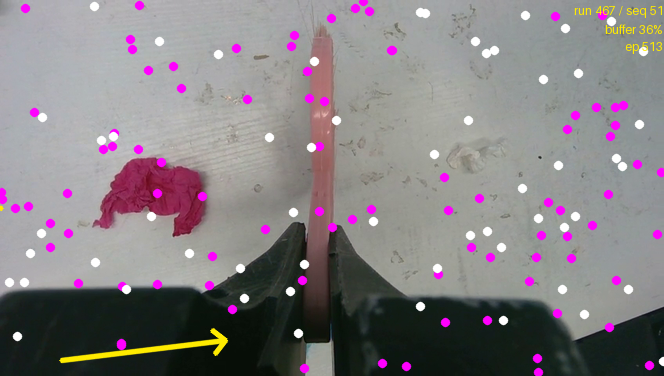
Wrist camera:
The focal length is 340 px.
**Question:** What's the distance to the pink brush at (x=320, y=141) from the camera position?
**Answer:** 5.9 inches

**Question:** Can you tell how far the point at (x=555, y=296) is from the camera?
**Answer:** 14.1 inches

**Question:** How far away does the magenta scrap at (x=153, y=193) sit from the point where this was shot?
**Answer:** 10.3 inches

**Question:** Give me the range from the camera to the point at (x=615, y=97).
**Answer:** 14.2 inches

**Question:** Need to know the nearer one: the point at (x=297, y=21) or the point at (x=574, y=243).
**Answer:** the point at (x=297, y=21)

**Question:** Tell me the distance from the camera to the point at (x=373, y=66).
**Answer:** 12.0 inches

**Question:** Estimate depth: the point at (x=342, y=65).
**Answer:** 11.7 inches

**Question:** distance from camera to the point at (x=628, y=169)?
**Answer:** 14.5 inches

